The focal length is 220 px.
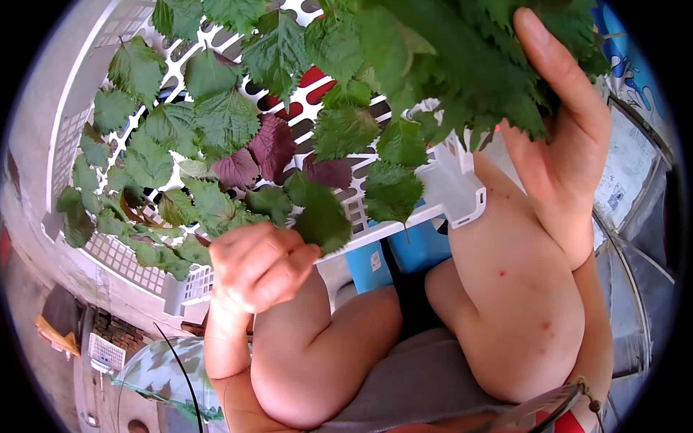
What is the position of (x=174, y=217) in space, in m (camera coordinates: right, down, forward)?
(-0.237, 0.000, 0.241)

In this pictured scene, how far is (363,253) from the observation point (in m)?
0.624

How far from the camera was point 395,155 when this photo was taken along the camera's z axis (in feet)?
0.816

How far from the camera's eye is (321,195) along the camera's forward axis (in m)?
0.223

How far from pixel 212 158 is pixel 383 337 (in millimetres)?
319

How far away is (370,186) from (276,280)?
6.49 inches

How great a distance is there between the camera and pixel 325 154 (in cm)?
23.3

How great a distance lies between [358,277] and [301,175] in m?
0.450

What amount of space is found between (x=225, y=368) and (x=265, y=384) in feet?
0.297

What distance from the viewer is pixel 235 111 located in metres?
0.175

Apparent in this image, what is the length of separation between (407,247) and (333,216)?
11.69 inches

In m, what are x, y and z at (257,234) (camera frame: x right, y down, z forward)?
(-0.068, 0.014, 0.161)

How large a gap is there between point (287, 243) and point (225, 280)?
5.8 centimetres

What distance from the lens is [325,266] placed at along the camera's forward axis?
0.934 meters

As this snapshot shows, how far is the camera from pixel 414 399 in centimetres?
16.1

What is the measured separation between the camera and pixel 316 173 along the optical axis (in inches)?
9.83

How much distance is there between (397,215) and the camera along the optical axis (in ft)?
0.779

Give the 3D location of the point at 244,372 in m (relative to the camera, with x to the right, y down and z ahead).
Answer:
(-0.144, 0.222, 0.236)
